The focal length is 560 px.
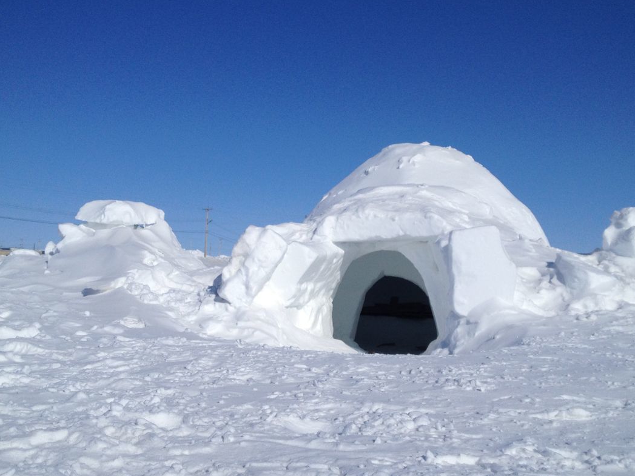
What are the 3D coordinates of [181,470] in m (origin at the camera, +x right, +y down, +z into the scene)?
(-0.70, 1.20, 2.87)

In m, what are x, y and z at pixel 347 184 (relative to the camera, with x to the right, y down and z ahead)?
(0.76, -1.35, 13.99)

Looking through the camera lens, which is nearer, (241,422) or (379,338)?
(241,422)

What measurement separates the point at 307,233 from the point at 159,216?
201 inches

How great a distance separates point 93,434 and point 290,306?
5801mm

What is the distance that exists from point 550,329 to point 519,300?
1.27 m

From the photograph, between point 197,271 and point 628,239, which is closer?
point 628,239

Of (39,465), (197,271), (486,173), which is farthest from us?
(486,173)

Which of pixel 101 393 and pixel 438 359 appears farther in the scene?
pixel 438 359

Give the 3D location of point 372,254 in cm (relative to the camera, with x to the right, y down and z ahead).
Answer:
(124, 37, 1257)

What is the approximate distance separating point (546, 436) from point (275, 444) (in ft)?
5.38

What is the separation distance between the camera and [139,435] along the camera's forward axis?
3374 millimetres

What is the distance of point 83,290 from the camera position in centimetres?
926

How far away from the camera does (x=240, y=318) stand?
26.4ft

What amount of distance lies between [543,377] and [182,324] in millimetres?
4950

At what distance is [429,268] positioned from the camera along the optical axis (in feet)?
31.3

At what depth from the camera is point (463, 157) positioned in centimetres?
1401

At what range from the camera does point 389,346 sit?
14.9 m

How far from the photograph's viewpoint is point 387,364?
5.56m

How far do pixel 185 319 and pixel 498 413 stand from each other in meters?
5.34

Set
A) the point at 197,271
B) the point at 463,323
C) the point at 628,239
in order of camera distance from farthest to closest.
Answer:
the point at 197,271, the point at 628,239, the point at 463,323

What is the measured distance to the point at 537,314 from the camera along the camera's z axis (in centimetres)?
733

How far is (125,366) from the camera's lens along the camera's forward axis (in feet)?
17.1
